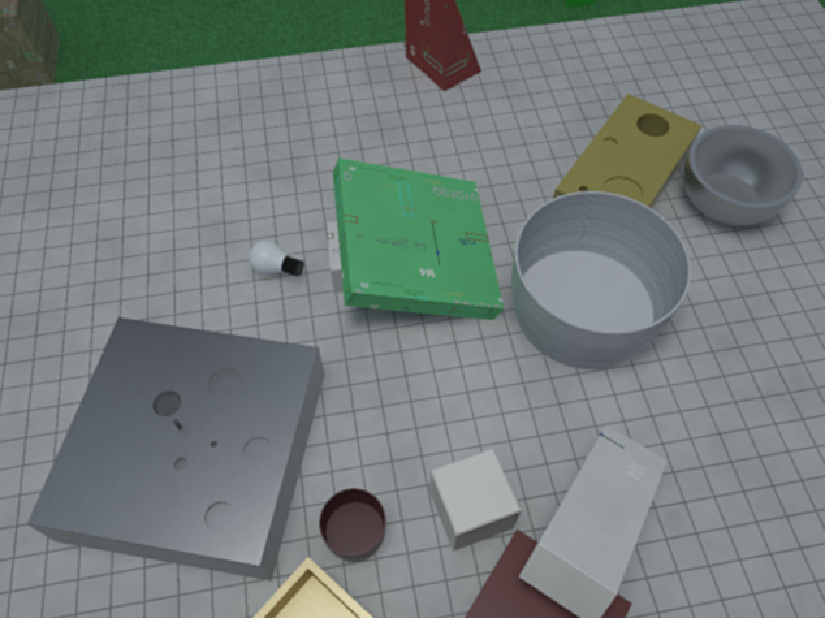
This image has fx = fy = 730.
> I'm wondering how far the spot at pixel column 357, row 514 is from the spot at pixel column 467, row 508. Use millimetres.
100 millimetres
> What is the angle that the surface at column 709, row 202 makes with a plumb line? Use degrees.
6 deg
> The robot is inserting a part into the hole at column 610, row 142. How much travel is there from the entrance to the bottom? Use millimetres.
4 millimetres
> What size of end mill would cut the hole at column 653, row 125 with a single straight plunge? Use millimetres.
35 millimetres
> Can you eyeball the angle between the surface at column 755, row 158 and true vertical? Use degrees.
19 deg
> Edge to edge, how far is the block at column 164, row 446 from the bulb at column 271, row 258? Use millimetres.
89 millimetres
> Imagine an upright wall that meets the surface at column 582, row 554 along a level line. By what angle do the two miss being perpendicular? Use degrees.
32 deg
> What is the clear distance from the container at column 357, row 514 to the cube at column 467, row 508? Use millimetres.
42 millimetres
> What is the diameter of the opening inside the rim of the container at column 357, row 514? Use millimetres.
50 millimetres
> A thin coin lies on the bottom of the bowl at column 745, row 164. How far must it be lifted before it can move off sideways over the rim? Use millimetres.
49 millimetres
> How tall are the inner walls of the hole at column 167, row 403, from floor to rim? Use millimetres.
31 millimetres
